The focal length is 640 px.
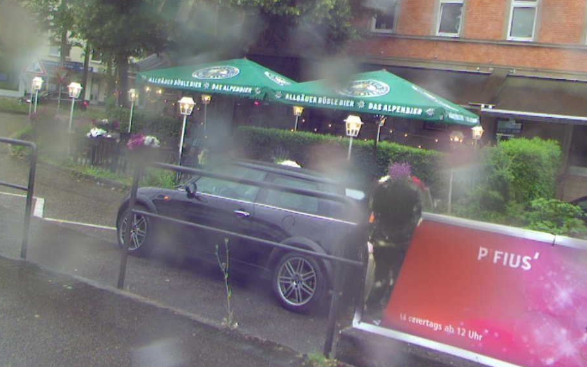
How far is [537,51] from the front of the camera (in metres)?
23.6

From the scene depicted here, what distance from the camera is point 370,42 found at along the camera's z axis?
26.7 metres

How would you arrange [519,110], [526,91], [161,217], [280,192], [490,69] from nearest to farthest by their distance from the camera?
[280,192], [161,217], [519,110], [526,91], [490,69]

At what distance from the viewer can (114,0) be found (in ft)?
76.3

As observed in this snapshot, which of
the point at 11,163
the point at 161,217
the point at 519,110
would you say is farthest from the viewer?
the point at 519,110

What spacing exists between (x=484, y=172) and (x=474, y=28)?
48.1 feet

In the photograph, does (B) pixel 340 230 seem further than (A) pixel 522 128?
No

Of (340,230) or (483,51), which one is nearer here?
(340,230)

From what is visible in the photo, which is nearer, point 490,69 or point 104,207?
point 104,207

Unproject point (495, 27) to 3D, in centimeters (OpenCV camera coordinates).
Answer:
(780, -580, 2425)

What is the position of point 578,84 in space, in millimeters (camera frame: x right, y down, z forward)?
(10243, -3442, 22715)

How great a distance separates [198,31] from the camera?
1861 cm

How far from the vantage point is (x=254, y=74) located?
625 inches

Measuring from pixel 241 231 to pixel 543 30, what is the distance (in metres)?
19.9

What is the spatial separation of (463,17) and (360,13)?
4.56m

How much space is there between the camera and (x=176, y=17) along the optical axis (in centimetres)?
1837

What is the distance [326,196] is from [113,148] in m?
11.4

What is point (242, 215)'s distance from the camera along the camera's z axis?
710cm

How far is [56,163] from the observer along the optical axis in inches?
671

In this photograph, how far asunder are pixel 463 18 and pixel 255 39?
27.1 feet

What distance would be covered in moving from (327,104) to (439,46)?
13.1 meters

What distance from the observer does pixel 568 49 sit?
23.1 metres

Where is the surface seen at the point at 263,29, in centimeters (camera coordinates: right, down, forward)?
(-100, -493, 2082)
